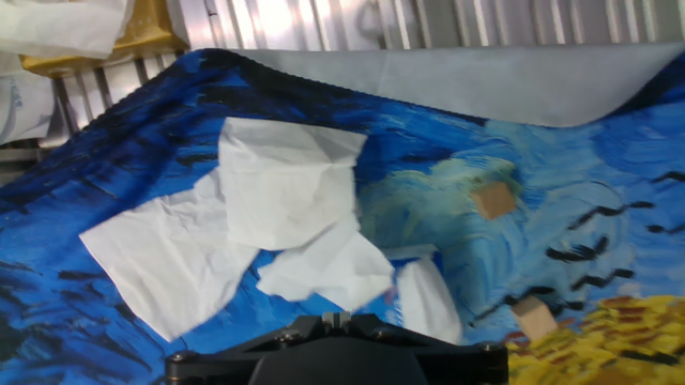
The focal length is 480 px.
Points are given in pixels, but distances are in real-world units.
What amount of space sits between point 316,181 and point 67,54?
0.224 m

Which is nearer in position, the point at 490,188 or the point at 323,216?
the point at 323,216

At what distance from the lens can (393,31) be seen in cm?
47.9

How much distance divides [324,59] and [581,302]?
37.2 cm

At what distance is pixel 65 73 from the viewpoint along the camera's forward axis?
446 mm

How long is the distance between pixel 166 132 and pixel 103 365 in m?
0.246

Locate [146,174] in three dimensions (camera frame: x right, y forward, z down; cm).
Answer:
(-19.3, 46.9, -1.2)

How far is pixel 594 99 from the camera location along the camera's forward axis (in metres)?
0.492

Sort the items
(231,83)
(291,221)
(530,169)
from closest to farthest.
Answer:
1. (291,221)
2. (231,83)
3. (530,169)

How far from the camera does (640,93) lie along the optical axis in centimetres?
48.9

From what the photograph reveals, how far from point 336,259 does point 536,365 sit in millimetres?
267

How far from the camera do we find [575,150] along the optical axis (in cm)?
50.3

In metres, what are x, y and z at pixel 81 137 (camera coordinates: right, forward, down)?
(-0.229, 0.421, -0.044)

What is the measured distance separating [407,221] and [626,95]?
25.3 centimetres

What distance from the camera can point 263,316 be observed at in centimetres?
49.7

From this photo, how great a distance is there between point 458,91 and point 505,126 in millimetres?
62

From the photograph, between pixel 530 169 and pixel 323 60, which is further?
pixel 530 169

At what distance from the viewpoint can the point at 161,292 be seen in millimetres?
485

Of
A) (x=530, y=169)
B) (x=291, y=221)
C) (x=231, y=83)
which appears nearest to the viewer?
(x=291, y=221)

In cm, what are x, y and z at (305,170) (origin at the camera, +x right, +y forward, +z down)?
(-3.5, 41.4, -1.5)

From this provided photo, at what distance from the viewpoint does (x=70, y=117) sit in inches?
18.26

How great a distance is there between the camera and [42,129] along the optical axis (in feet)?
1.442
